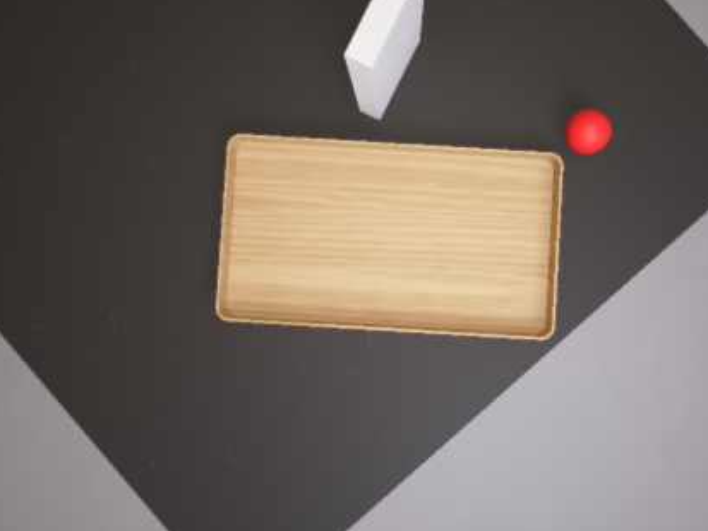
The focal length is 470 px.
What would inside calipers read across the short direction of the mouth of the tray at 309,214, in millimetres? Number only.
180
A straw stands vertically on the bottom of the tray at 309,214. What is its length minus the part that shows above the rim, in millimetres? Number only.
21
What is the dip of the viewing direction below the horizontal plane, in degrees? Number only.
84
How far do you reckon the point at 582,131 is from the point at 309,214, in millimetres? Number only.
282
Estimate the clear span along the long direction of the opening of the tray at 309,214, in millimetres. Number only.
328
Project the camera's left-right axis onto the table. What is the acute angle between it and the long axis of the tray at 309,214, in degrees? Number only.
3
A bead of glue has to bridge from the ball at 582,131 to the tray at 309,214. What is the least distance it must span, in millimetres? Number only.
17
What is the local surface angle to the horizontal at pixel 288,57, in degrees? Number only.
0
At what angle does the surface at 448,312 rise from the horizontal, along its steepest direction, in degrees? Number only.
0
